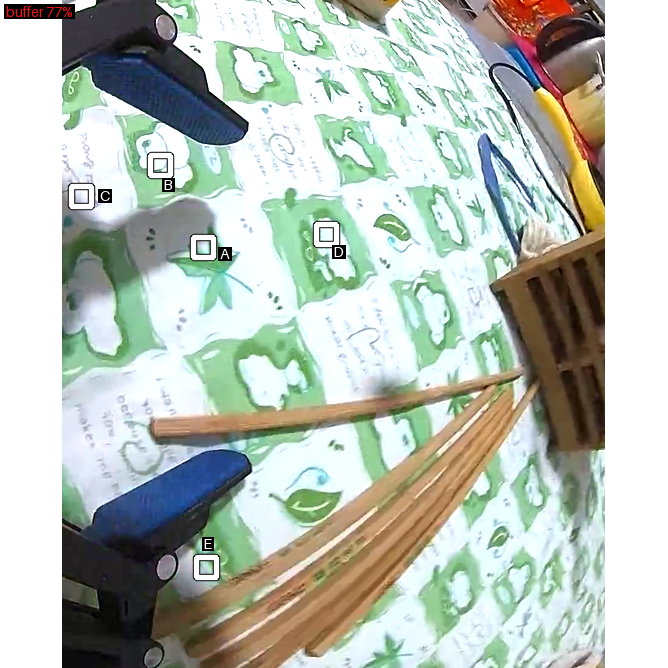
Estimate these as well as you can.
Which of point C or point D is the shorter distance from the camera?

Point C.

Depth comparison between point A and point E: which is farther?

Point A.

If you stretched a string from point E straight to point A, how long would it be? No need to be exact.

Approximately 11 centimetres.

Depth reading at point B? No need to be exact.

Approximately 12 centimetres.

